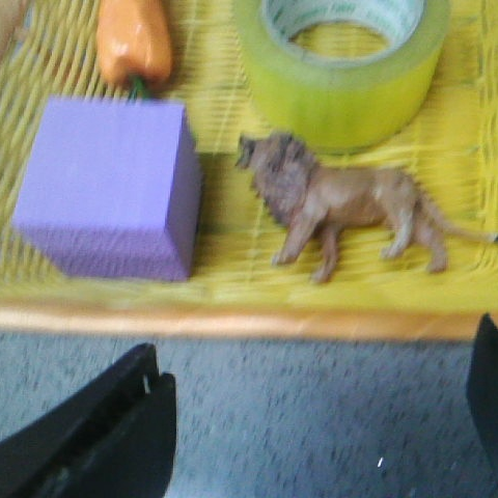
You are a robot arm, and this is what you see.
If the tape and the carrot traded places in a tray, with the carrot moving to where the tape is, which way in the image would the carrot move, right or left?
1) left 2) right
=> 2
If the photo were rotated 90 degrees clockwise, which would be further right: the carrot or the purple sponge?
1) the carrot 2) the purple sponge
=> 1
If you read the image row by row starting at the bottom edge, which of the purple sponge or the carrot comes up first?
1) the carrot 2) the purple sponge
=> 2
Which way should the carrot slide to get closer to the centre of the photo, left or right?
1) right 2) left
=> 1
Suppose the purple sponge is pushed on its left side, camera view. Does it slide toward the tape?
1) yes 2) no
=> 1
